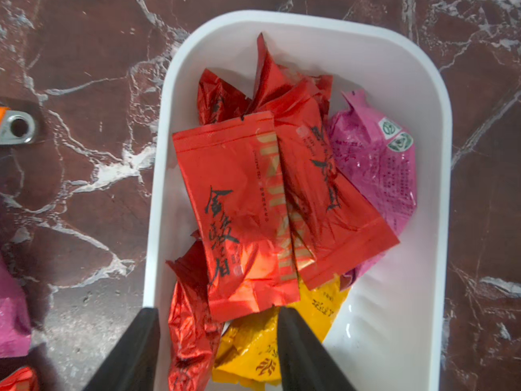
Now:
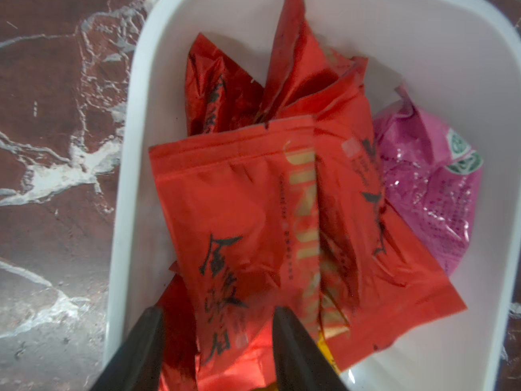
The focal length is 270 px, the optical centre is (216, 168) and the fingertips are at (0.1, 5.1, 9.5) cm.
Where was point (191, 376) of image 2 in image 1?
[204, 299]
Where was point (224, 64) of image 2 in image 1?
[222, 87]
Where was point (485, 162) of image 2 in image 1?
[416, 142]
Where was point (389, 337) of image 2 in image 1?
[347, 269]
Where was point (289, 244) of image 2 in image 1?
[264, 195]
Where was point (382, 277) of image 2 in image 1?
[337, 224]
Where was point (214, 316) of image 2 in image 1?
[216, 245]
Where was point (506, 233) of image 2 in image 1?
[437, 194]
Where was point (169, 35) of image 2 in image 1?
[185, 71]
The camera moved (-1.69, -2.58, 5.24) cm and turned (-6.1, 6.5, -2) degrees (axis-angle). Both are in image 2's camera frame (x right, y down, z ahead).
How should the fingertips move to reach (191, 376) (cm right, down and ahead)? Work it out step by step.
Match in image 1: (204, 299)
Lens distortion: small
With the camera's turn undone = (204, 299) rotated by (6.1, -6.5, 2) degrees = (170, 265)
Parallax in y = 265 − 376 = -111 px
Pixels from centre = 265 − 168 = 97 px
Depth = (focal length × move down − pixels from centre × move ahead) / parallax = (270 × (-2.58) − 97 × 5.24) / (-111) = (-696.6 − 508.28) / (-111) = -1204.88 / (-111) = 10.9 cm
Right of the camera ≈ -1.0 cm
Down from the camera ≈ 7.9 cm
Offset = (right, down, depth) − fingertips = (-1.0, 7.9, 10.9) − (0.1, 5.1, 9.5) = (-1.1, 2.8, 1.4) cm
Between the fingers? no
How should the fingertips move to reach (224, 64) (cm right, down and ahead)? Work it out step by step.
Match in image 1: (222, 87)
Lens distortion: small
With the camera's turn undone = (222, 87) rotated by (6.1, -6.5, 2) degrees = (194, 54)
Parallax in x = 194 − 224 = -30 px
Pixels from centre = 194 − 216 = -22 px
Depth = (focal length × move right − pixels from centre × move ahead) / parallax = (270 × (-1.69) − (-22) × 5.24) / (-30) = (-456.3 − (-115.28)) / (-30) = -341.02 / (-30) = 11.4 cm
Right of the camera ≈ 0.3 cm
Down from the camera ≈ -4.1 cm
Offset = (right, down, depth) − fingertips = (0.3, -4.1, 11.4) − (0.1, 5.1, 9.5) = (0.2, -9.2, 1.9) cm
Between the fingers? no
